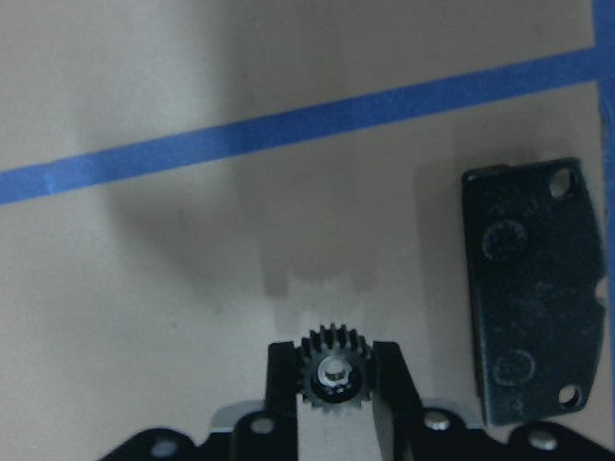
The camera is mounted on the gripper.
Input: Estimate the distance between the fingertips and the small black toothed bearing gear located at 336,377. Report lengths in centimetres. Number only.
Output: 0.7
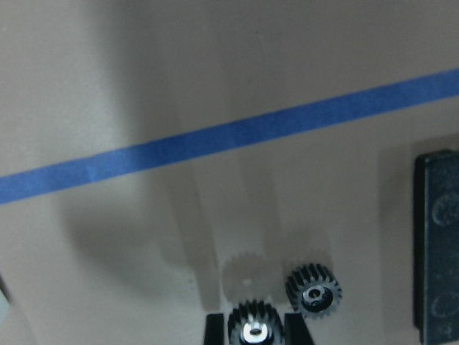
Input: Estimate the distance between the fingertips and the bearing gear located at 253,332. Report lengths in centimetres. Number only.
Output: 0.2
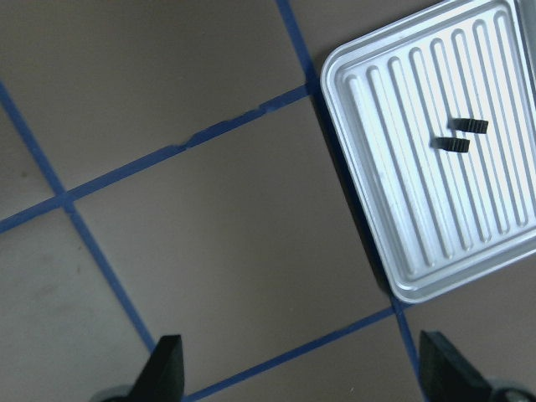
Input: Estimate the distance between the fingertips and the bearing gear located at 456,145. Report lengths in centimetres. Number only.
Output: 28.0
